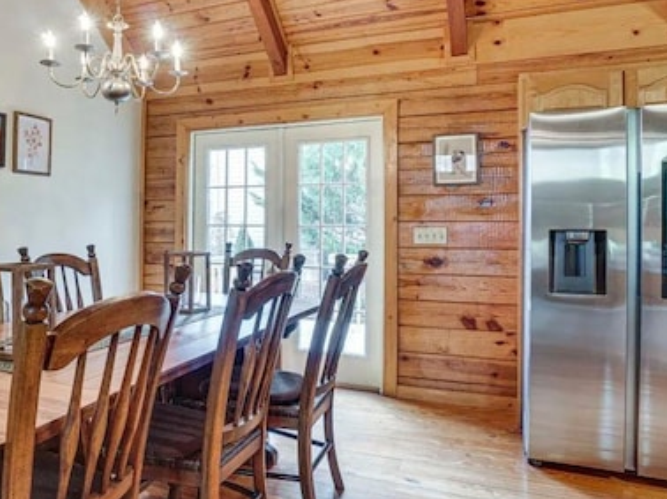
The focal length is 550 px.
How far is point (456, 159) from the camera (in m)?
3.541
